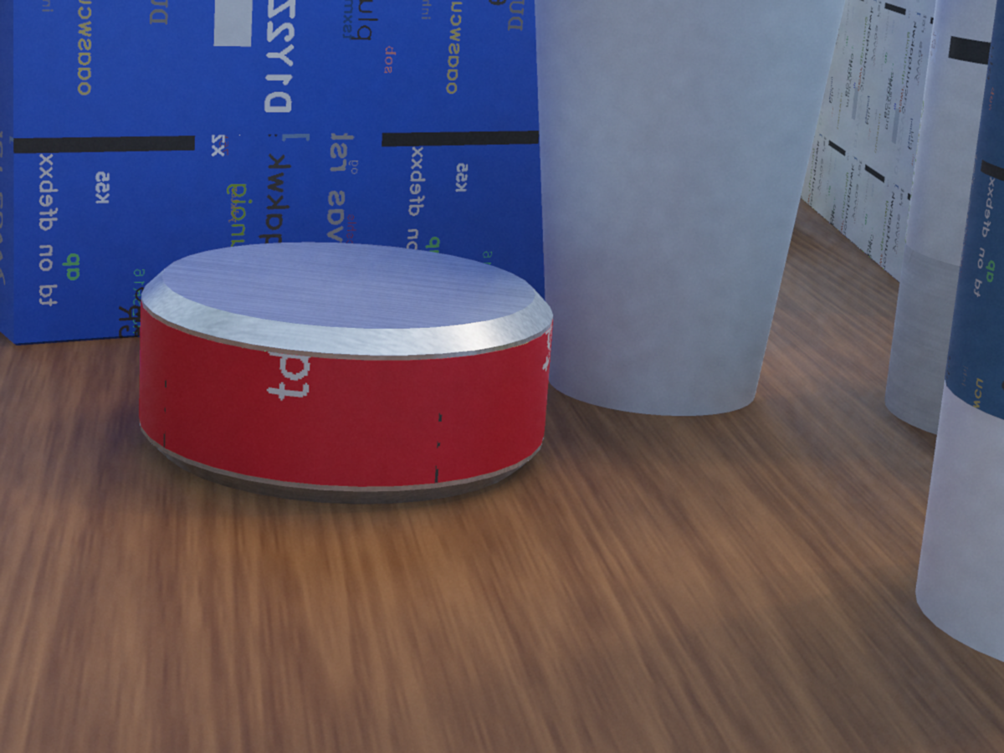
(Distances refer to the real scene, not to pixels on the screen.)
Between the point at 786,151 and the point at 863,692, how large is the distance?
6.33 inches

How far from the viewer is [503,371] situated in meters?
0.364

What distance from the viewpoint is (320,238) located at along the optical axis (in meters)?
0.484

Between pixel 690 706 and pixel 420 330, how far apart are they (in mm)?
101

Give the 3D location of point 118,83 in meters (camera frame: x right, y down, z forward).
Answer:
(-0.092, -0.070, 0.446)

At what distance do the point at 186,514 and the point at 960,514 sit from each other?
0.140m

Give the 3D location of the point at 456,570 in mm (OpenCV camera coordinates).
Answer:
(-8, 34, 331)

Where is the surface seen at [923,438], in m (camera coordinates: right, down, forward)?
(0.097, 0.014, 0.429)

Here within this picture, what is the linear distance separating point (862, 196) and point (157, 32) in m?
0.283

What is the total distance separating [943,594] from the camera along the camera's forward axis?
319 mm

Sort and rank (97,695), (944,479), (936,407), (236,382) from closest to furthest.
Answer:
(97,695), (944,479), (236,382), (936,407)

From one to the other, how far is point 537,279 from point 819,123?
8.91 inches

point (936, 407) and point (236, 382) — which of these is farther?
point (936, 407)

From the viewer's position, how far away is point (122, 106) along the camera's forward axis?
0.448 metres

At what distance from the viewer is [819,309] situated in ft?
1.805

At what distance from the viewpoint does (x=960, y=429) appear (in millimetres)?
314

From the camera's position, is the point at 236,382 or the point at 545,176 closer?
the point at 236,382

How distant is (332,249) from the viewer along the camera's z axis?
1.367 feet

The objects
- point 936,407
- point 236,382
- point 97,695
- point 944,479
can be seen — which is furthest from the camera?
point 936,407

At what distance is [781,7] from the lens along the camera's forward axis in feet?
1.318

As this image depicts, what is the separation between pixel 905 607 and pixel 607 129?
0.445ft

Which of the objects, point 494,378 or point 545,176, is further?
point 545,176

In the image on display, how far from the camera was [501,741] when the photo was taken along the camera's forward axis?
0.269 meters
